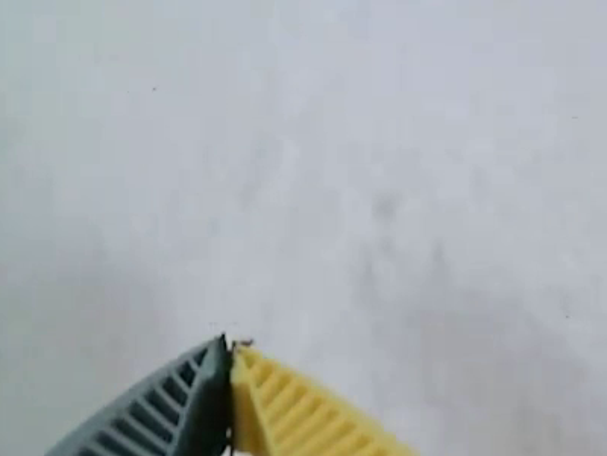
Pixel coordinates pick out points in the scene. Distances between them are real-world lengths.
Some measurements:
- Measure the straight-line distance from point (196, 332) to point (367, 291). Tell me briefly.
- The Euclidean distance from point (196, 332) to point (367, 291) measures 5.6 centimeters.
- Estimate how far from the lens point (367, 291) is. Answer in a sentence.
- The estimated depth of point (367, 291) from the camera is 22.2 centimeters.
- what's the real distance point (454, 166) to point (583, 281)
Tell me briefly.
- From point (454, 166) to point (583, 281) it is 5.6 centimeters.
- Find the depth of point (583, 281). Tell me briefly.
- Judging by eye, point (583, 281) is 22.3 centimeters from the camera.
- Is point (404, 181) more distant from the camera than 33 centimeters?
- No.
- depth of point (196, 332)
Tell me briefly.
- Judging by eye, point (196, 332) is 21.5 centimeters from the camera.
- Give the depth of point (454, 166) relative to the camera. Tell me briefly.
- The z-distance from the camera to point (454, 166) is 23.9 centimeters.
